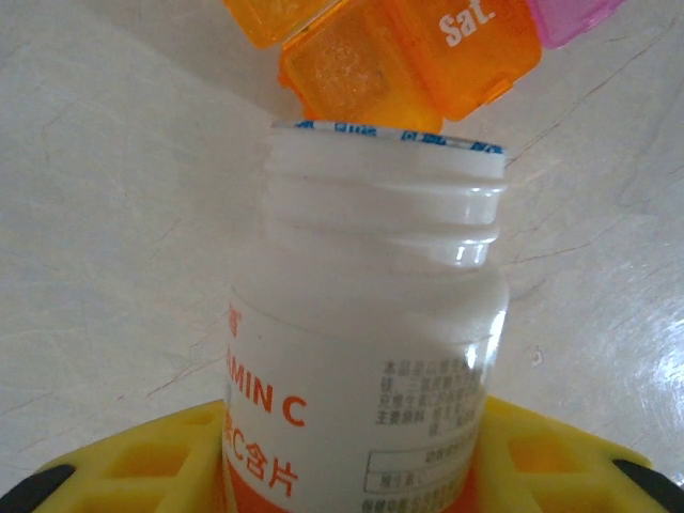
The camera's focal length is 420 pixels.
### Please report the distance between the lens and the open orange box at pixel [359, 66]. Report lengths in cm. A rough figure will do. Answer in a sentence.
The open orange box at pixel [359, 66] appears at a camera distance of 10 cm.

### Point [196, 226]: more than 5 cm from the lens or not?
Yes.

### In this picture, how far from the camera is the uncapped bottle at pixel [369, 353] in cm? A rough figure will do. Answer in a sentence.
The uncapped bottle at pixel [369, 353] lies at roughly 6 cm from the camera.

